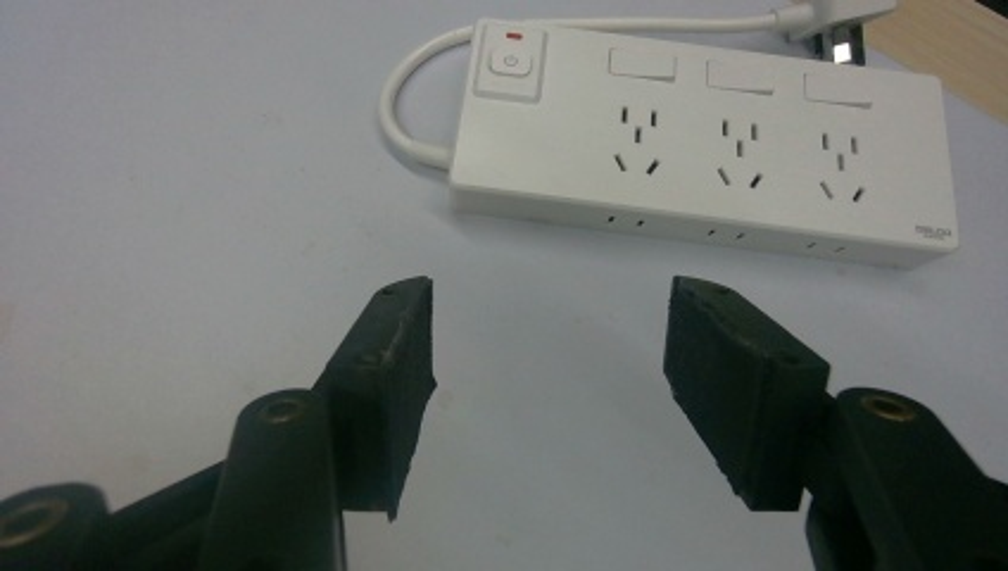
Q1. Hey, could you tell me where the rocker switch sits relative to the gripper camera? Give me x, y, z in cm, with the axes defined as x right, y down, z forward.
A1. (0.3, -9.6, 22.4)

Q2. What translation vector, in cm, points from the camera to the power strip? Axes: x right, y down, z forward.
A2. (9.1, -6.6, 22.1)

